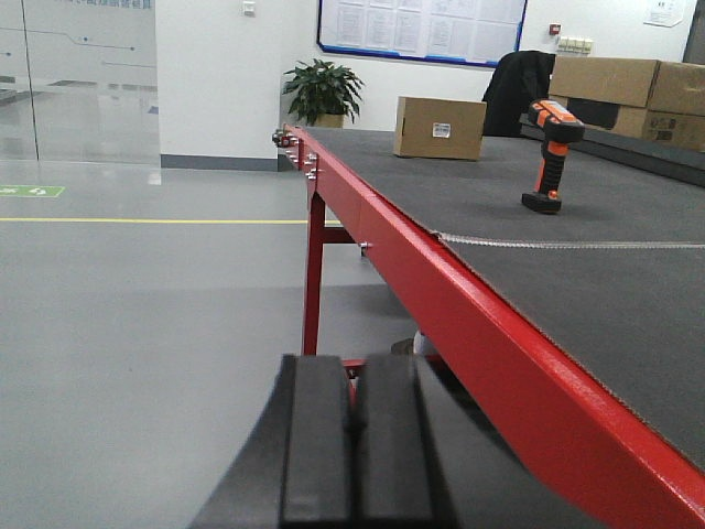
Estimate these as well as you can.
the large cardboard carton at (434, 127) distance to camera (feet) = 3.6
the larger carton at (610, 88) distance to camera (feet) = 4.5
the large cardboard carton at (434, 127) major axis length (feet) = 0.6
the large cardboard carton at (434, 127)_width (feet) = 0.4
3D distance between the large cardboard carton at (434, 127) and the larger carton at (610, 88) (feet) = 1.9
